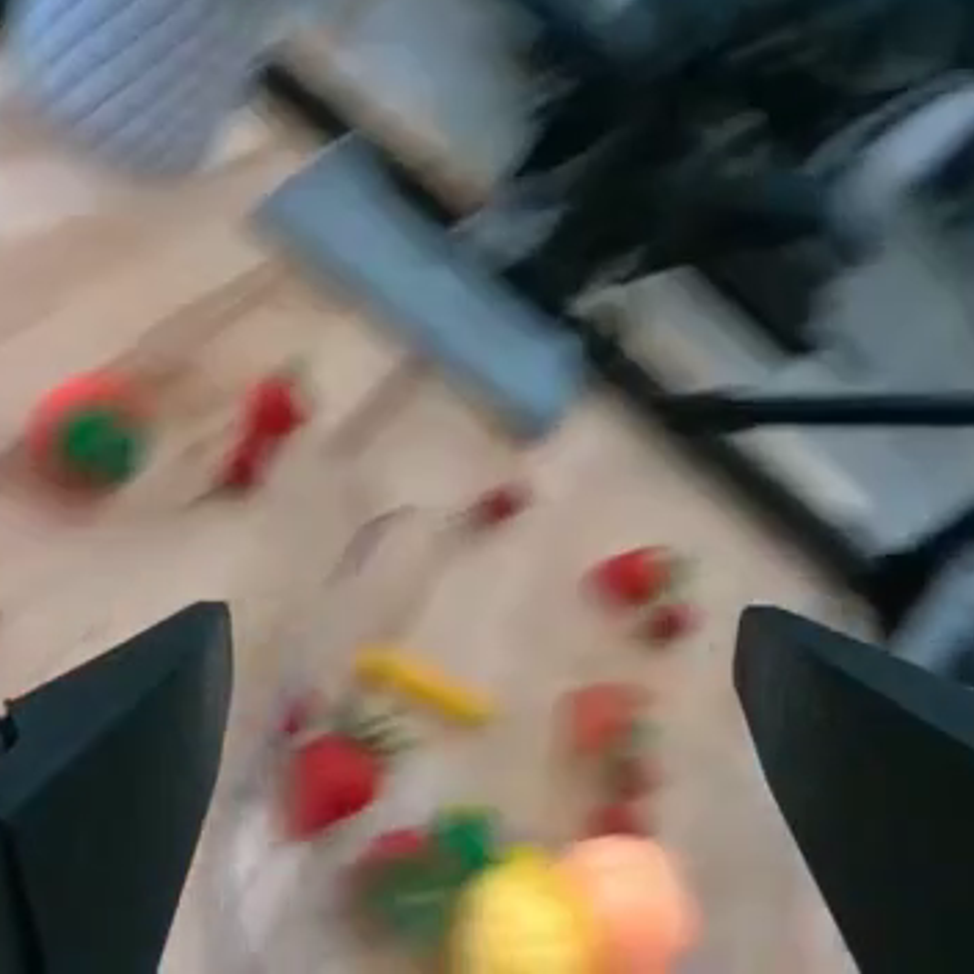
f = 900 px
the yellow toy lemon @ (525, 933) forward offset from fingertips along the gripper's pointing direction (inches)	5.6
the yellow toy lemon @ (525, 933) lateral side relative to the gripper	right
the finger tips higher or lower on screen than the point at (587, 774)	higher
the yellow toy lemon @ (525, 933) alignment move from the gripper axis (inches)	right: 1.2, down: 7.7
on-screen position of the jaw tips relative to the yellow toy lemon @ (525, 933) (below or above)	above
